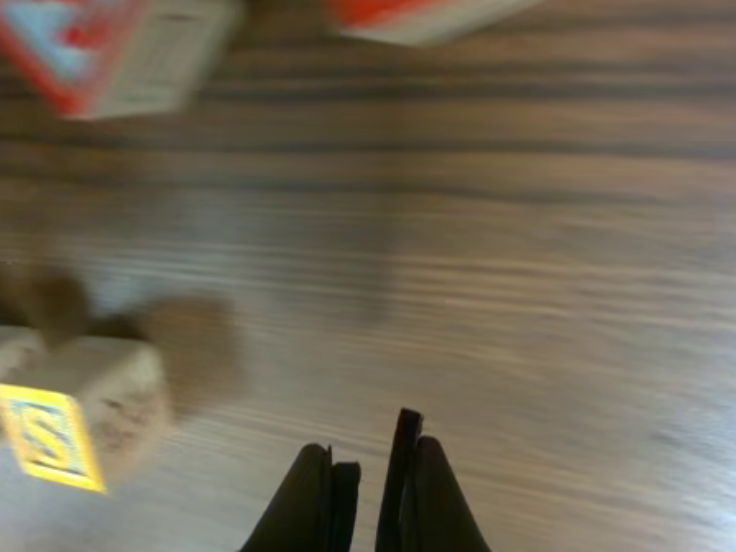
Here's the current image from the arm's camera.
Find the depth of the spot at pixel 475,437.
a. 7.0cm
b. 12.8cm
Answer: b.
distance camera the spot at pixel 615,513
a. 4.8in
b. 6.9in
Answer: a.
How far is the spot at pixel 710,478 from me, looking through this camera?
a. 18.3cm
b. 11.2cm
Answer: b.
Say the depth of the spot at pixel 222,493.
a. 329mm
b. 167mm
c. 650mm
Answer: b.
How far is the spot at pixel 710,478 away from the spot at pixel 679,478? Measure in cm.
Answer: 0.6cm
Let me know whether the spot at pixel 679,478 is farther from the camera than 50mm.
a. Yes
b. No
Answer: a.
